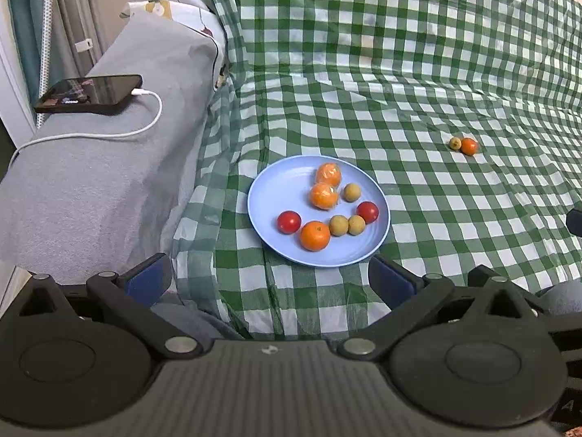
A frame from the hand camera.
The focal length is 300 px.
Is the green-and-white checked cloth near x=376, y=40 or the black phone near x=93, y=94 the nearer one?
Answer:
I'd say the black phone.
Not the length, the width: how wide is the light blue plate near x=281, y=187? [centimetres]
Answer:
That'd be about 19.7 centimetres.
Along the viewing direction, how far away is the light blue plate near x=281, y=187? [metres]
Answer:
That's 0.451 metres.
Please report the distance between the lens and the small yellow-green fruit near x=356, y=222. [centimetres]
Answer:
Estimated at 39.4 centimetres.
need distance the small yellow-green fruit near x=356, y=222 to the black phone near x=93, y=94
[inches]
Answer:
Best guess: 15.1 inches.
